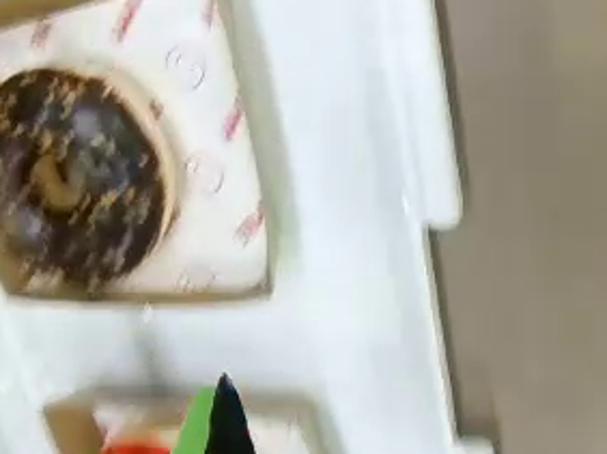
Question: I'd like to know how much farther the spot at pixel (164,272) is than the spot at pixel (401,24) from where the camera is. Reply in plain English.
Answer: 8.5 centimeters farther.

Question: I'd like to know how much farther the spot at pixel (173,431) is than the spot at pixel (569,351) from where the camera is. Reply in plain English.
Answer: 4.8 centimeters farther.

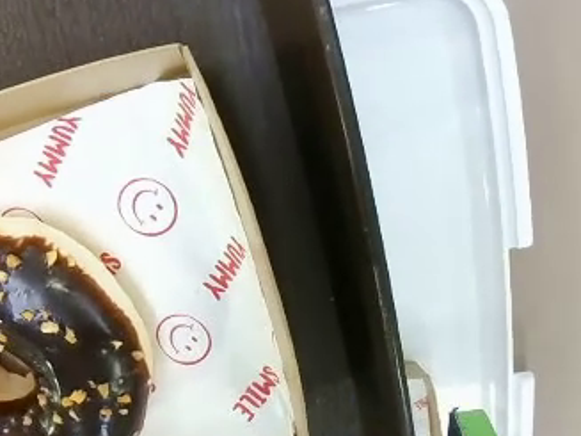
Question: I'd like to know how much farther the spot at pixel (546,358) is than the spot at pixel (427,47) from where the camera is. Reply in plain English.
Answer: 8.0 centimeters farther.

